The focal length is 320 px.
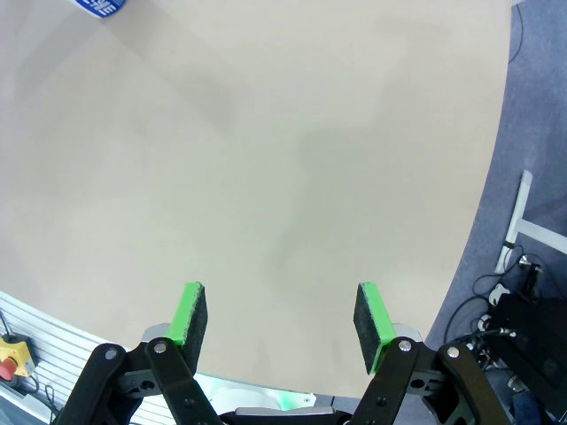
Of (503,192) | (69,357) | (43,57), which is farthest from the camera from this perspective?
(503,192)

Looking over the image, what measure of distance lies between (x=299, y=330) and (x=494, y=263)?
1.291m

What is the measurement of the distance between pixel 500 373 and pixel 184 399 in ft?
6.238

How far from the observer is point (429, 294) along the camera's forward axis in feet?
1.135

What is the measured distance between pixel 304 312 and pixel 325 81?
244 millimetres

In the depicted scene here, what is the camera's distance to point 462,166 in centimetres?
31.5

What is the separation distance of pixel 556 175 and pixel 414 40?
4.885 ft

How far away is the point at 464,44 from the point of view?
0.284m

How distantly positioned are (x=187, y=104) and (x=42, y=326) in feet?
1.782

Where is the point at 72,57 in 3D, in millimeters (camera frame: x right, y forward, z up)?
(-239, 270, 181)

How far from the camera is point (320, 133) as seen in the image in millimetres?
302

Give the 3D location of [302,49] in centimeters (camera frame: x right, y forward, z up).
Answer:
(1.8, 28.3, 16.7)

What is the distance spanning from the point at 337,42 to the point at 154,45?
18.6 cm

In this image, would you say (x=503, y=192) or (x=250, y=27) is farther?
(x=503, y=192)

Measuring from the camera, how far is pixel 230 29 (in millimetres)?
275

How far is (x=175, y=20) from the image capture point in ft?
0.885

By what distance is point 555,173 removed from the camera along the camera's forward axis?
1151 mm

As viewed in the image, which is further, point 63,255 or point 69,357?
point 69,357

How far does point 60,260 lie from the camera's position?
0.319 metres

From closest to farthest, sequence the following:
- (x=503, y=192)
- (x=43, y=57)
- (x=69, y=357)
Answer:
(x=43, y=57), (x=69, y=357), (x=503, y=192)

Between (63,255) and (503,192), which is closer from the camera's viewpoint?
(63,255)

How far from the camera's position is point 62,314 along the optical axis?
33.5cm

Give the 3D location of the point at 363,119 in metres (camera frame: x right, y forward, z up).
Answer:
(0.079, 0.300, 0.099)
